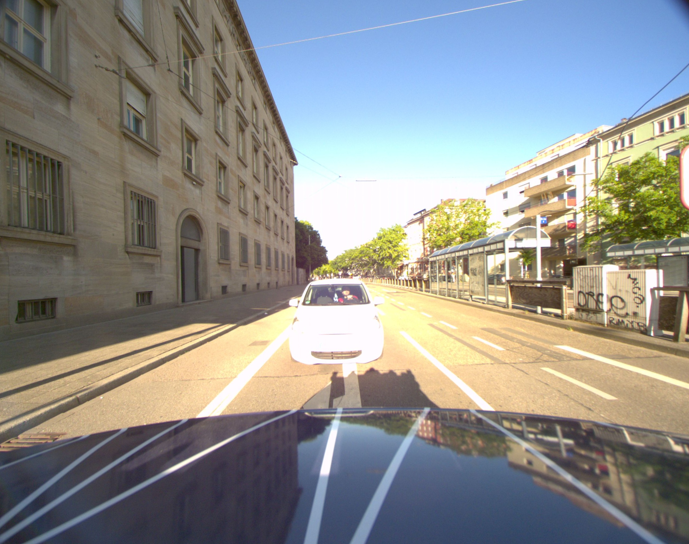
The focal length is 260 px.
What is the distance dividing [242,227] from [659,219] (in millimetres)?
30250

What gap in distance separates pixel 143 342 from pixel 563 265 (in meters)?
41.3

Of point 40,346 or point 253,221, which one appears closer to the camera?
point 40,346

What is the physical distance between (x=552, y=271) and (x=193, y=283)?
4085 cm

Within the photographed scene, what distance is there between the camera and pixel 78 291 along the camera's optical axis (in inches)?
281

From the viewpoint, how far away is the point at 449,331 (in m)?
7.22

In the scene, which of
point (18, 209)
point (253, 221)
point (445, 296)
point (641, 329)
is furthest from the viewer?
point (253, 221)

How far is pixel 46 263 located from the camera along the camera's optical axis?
6397 mm

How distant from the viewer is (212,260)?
14.6 meters

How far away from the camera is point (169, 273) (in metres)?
11.0

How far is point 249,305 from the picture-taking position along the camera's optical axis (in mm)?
13893

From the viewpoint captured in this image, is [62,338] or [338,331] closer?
[338,331]

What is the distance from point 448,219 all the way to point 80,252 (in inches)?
1736

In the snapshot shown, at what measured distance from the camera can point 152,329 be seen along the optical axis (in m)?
7.73

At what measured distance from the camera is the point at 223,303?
47.6 feet

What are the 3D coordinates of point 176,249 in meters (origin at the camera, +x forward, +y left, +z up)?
(11.46, 7.56, 1.00)

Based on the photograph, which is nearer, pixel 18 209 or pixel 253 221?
pixel 18 209

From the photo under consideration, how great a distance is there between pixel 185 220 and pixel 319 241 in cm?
4833

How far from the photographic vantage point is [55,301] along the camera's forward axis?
21.5ft

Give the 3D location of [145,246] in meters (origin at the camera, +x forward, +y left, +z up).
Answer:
(10.05, 7.88, 1.00)

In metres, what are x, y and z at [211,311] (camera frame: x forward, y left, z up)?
(11.38, 5.95, -1.78)

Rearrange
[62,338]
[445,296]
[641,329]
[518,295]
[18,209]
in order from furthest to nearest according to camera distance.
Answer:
[445,296] > [518,295] > [62,338] > [18,209] > [641,329]

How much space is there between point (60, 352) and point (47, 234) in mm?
3464
